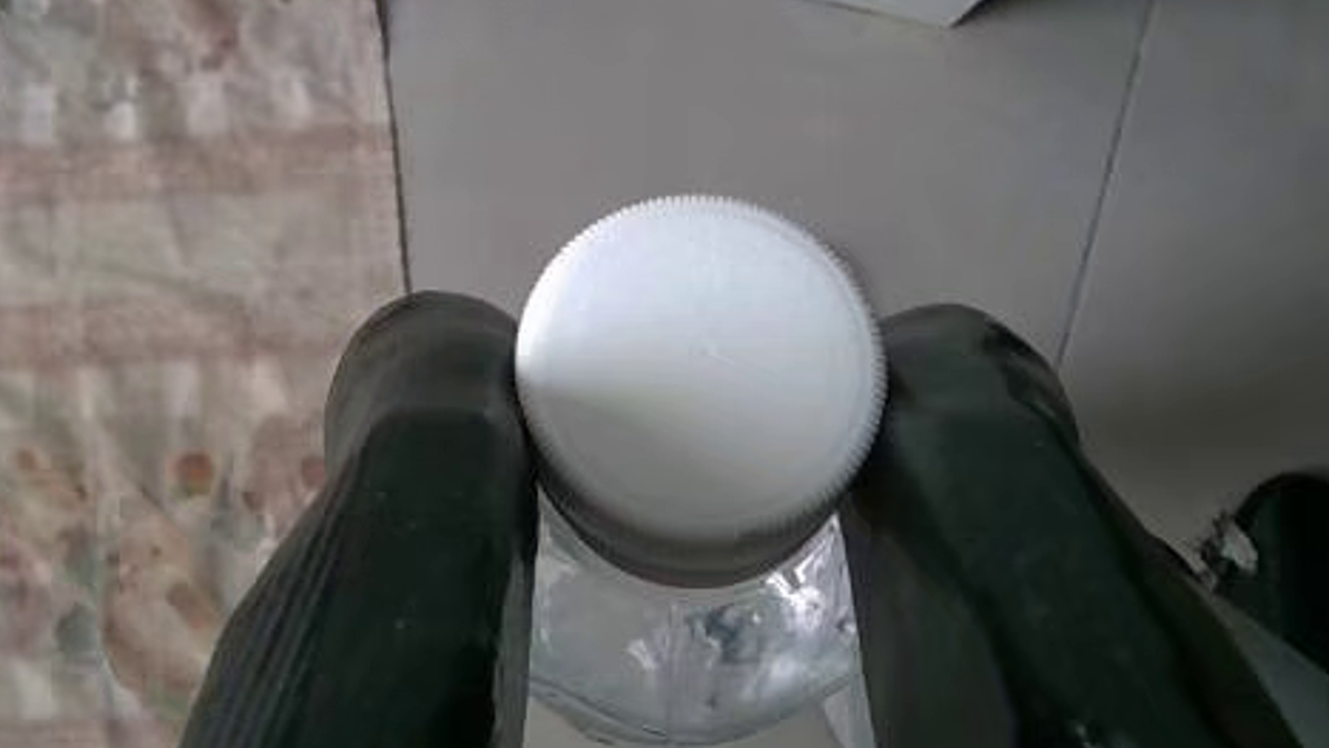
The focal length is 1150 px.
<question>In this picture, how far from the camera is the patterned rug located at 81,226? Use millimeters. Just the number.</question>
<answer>677</answer>
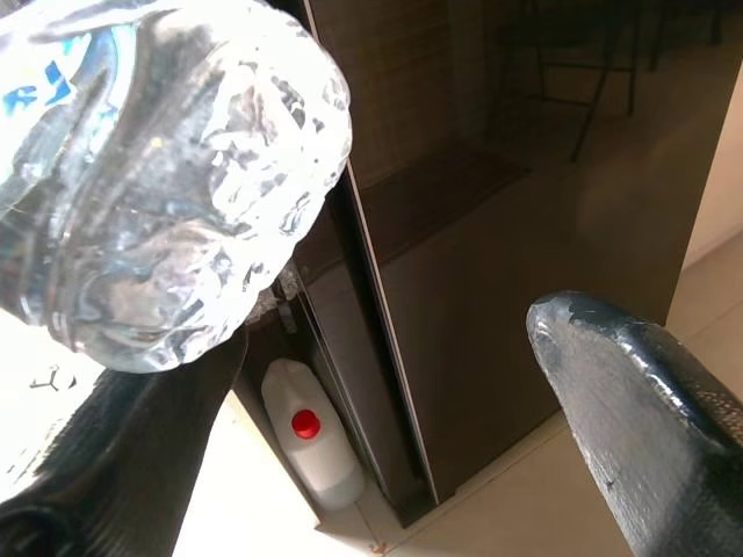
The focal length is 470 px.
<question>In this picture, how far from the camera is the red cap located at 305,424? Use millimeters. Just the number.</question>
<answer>680</answer>
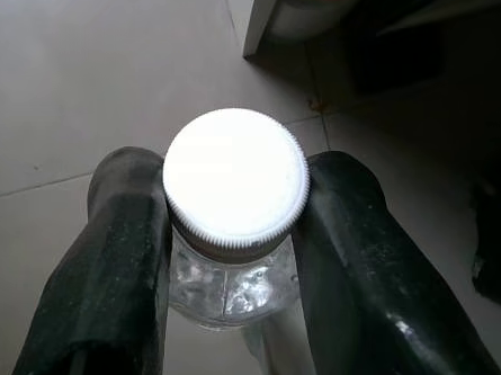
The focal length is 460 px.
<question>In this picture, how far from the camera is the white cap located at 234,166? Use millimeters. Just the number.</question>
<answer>85</answer>
